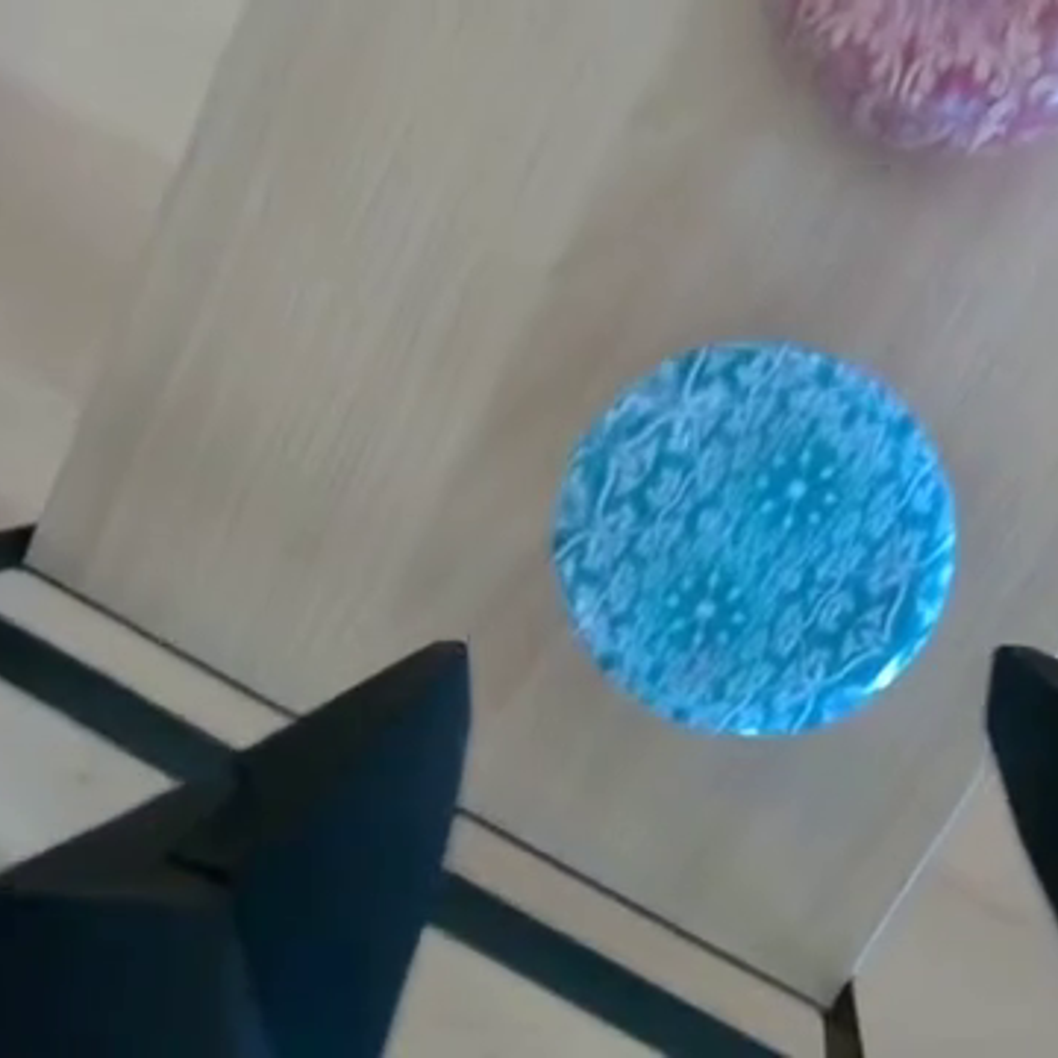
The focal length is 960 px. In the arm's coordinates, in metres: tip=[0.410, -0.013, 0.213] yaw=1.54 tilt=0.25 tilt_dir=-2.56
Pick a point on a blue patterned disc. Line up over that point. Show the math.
Blue patterned disc: at (750, 536)
Going straight down, the gripper lands at: (757, 609)
Gap right in the picture ≈ -0.001 m
Gap up in the picture ≈ 0.012 m
Picture right, in the arm's axes = (cos(yaw), sin(yaw)) = (cos(1.54), sin(1.54)) = (0.031, 1.000)
Picture up, in the arm's axes = (-sin(yaw), cos(yaw)) = (-1.000, 0.031)
Move = gap right · picture right + gap up · picture up = -0.001 · (0.031, 1.000) + 0.012 · (-1.000, 0.031) = (-0.012, -0.001) m
New position = tip + move = (0.410, -0.013) + (-0.012, -0.001) = (0.398, -0.014) m
Length of the move = √((-0.012)² + (-0.001)²) = 0.012 m
Lined up before the move (within 0.02 m)? 0.012 < 0.02, so yes
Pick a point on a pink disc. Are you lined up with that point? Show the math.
Pink disc: at (980, 63)
Going straight down, the gripper lands at: (757, 609)
Gap right in the picture ≈ 0.029 m
Gap up in the picture ≈ 0.078 m
Picture right, in the arm's axes = (cos(yaw), sin(yaw)) = (cos(1.54), sin(1.54)) = (0.031, 1.000)
Picture up, in the arm's axes = (-sin(yaw), cos(yaw)) = (-1.000, 0.031)
Move = gap right · picture right + gap up · picture up = 0.029 · (0.031, 1.000) + 0.078 · (-1.000, 0.031) = (-0.077, 0.031) m
New position = tip + move = (0.410, -0.013) + (-0.077, 0.031) = (0.333, 0.018) m
Length of the move = √((-0.077)² + 0.031²) = 0.083 m
Lined up (within 0.02 m)? 0.083 ≥ 0.02, so no
